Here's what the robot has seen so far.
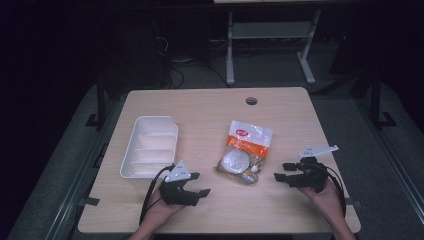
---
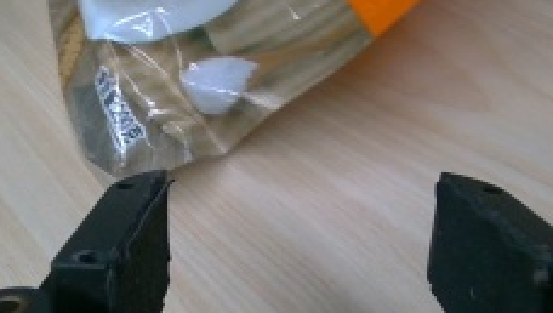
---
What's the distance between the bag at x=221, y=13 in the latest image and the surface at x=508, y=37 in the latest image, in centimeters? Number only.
9.6

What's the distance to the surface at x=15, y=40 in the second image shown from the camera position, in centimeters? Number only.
24.1

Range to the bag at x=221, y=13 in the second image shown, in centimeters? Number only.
17.8

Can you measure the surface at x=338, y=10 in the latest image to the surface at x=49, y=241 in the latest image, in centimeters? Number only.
12.3

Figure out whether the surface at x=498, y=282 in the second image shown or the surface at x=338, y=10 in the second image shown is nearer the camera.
surface at x=498, y=282 in the second image shown

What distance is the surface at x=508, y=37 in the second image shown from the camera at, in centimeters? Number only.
18.1

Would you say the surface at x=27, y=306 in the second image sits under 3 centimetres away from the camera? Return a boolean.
false

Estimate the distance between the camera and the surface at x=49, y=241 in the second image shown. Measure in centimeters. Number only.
17.7

